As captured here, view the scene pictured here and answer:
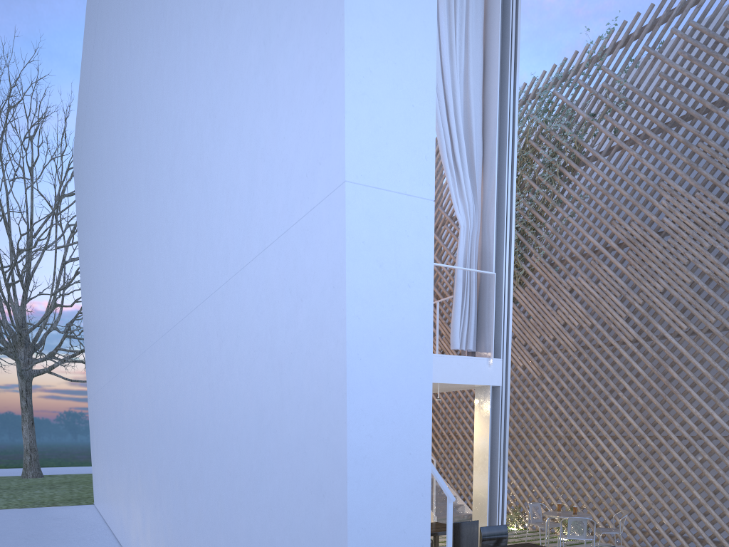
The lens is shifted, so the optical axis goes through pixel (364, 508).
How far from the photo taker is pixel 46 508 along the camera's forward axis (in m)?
7.53

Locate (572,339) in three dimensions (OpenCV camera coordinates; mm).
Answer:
(1832, -1492, 5152)

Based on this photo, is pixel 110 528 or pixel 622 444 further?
pixel 110 528

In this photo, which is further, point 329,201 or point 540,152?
point 540,152

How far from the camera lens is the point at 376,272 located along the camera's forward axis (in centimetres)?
108

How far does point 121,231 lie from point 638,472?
4.16 meters

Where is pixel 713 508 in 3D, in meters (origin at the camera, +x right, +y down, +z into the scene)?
(2.59, -0.01, 4.34)

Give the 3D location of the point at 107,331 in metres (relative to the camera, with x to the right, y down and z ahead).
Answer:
(-2.12, -1.47, 4.84)

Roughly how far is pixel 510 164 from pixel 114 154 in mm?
2510

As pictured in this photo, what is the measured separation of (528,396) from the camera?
18.6ft

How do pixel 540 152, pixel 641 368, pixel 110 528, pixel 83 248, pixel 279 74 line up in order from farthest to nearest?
pixel 83 248
pixel 110 528
pixel 540 152
pixel 641 368
pixel 279 74

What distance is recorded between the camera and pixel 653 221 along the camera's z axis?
4494mm

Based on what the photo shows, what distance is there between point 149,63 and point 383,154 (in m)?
2.19

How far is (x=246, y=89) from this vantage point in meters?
1.46

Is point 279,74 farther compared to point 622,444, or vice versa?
point 622,444

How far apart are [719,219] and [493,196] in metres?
1.85

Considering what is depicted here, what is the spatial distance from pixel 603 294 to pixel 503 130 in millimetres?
1873

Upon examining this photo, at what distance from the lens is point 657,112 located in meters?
4.46

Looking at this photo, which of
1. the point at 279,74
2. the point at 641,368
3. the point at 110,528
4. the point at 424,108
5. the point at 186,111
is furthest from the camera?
the point at 110,528

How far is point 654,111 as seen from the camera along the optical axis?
5.72 metres

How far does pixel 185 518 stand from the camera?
2.48 m

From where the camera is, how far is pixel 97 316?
5648 mm

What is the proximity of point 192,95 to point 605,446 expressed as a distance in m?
4.09
